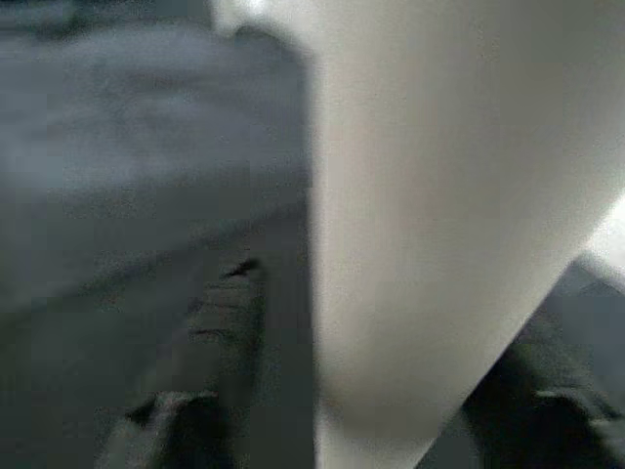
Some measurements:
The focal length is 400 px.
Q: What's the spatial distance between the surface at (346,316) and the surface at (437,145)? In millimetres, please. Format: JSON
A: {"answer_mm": 30}
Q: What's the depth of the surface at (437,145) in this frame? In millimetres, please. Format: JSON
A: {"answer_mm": 44}
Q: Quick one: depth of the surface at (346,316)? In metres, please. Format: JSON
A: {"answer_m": 0.061}
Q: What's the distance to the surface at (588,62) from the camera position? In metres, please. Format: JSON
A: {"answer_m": 0.036}
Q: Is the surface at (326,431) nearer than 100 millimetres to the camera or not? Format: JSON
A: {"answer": true}
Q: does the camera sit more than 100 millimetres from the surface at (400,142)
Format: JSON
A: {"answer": false}
